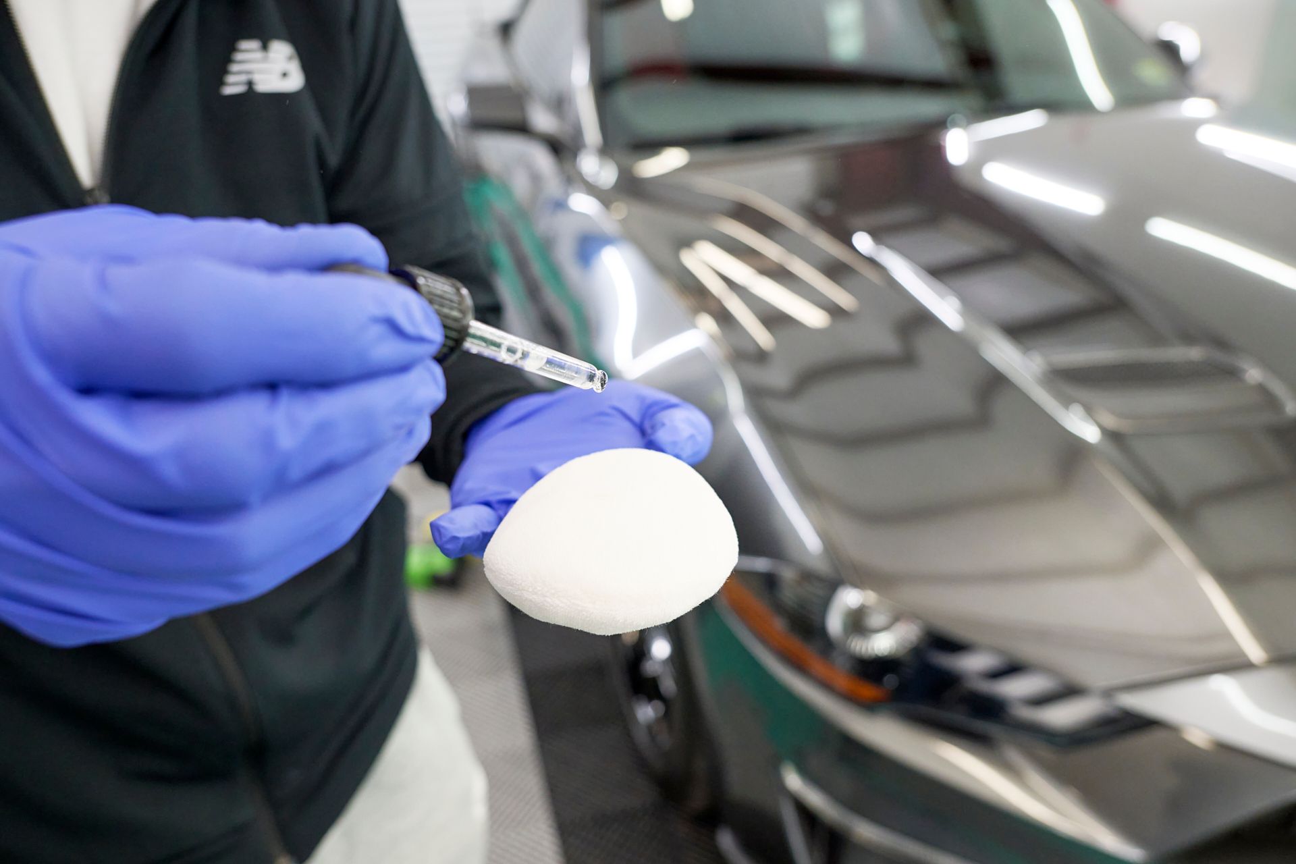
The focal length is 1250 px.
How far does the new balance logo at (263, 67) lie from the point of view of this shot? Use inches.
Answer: 32.6 inches or so.
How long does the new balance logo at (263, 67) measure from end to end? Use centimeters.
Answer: close to 5.0 centimeters
